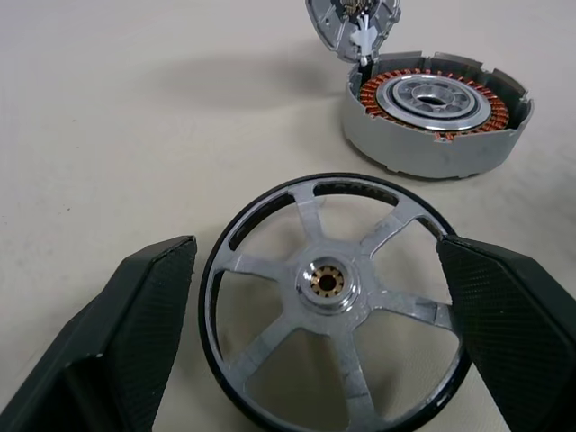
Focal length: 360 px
1. please estimate depth for point x=331, y=27
Measure in inches. Answer in JSON.
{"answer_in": 7.0}
2. Tell me the distance between the camera and the spoked rotor at pixel x=333, y=301. Measure in inches. Answer in JSON.
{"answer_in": 3.9}
3. Which is the closer of the two, point x=383, y=141 or point x=344, y=270? Answer in JSON.
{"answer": "point x=344, y=270"}
4. Is point x=493, y=263 nearer to the point the photo was taken from than point x=76, y=233? Answer in JSON.
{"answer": true}
5. Which is the far one, point x=355, y=403 or point x=114, y=225? Answer in JSON.
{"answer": "point x=114, y=225"}
6. distance from the spoked rotor at pixel x=333, y=301 to point x=114, y=225 in inches? Answer in JSON.
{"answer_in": 4.1}
